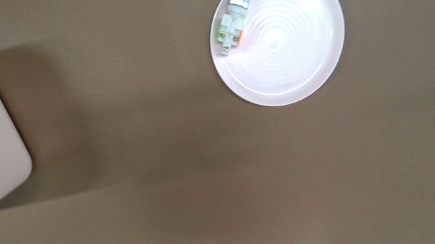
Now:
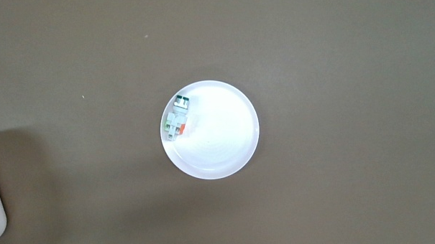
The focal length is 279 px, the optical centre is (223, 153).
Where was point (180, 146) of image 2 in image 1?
[234, 63]
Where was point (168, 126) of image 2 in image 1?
[223, 35]
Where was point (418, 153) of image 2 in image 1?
out of view
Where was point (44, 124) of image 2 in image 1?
[56, 38]
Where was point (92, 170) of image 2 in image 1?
[123, 98]
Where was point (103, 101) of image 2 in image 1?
[131, 2]
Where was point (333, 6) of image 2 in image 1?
out of view
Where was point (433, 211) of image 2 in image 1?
out of view
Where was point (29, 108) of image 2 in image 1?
[34, 16]
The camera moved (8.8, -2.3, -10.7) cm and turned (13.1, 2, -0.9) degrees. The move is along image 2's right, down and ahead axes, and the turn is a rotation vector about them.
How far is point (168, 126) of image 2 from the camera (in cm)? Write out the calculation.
Match in image 1: (223, 35)
Lens distortion: small
With the camera's turn undone = (223, 35) rotated by (-13.1, -2, 0.9) degrees = (215, 105)
Shift in x = 215 - 168 = 47 px
Pixels from centre = 215 - 223 = -8 px
Depth = (focal length × move right - pixels from centre × move ahead) / shift = (279 × 8.8 - (-8) × (-10.7)) / 47 = (2455.2 - 85.6) / 47 = 2369.6 / 47 = 50.4 cm
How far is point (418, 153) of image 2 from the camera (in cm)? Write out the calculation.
Match in image 1: out of view, so can't triangulate
Depth ≈ 53.7 cm
